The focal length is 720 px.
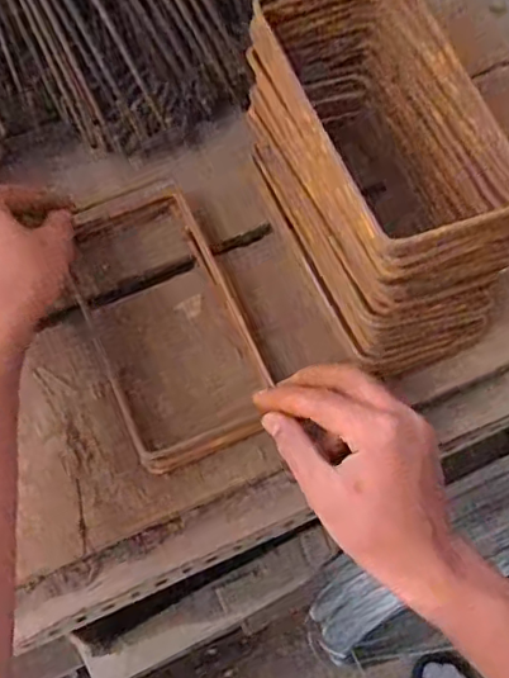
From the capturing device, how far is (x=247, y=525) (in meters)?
0.477

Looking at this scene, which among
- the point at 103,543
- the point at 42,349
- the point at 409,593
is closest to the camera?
the point at 409,593

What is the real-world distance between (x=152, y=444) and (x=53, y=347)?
0.320ft

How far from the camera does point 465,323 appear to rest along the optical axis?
47.7cm

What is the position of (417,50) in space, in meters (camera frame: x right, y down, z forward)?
(0.102, -0.179, 0.466)

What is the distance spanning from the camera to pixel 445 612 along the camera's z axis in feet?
1.280

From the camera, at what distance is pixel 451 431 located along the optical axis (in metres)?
0.521

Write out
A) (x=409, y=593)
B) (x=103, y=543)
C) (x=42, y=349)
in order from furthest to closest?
(x=42, y=349) → (x=103, y=543) → (x=409, y=593)

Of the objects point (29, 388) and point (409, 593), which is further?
point (29, 388)

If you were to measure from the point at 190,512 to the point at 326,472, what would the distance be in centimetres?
10.7

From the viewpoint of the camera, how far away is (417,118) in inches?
19.48

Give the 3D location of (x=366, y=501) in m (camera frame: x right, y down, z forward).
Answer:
(0.062, 0.091, 0.395)

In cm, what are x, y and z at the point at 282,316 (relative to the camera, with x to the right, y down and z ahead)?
(2.1, -1.5, 52.9)

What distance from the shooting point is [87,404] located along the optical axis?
0.496m

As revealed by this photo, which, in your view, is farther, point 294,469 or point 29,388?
point 29,388

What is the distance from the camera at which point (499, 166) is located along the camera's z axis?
42.1cm

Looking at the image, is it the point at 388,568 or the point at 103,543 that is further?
the point at 103,543

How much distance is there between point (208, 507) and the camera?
0.473 meters

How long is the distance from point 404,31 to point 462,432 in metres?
0.272

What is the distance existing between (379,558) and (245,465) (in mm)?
114

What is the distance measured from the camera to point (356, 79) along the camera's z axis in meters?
0.542

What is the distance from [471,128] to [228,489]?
271 millimetres

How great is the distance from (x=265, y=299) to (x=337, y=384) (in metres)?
0.125
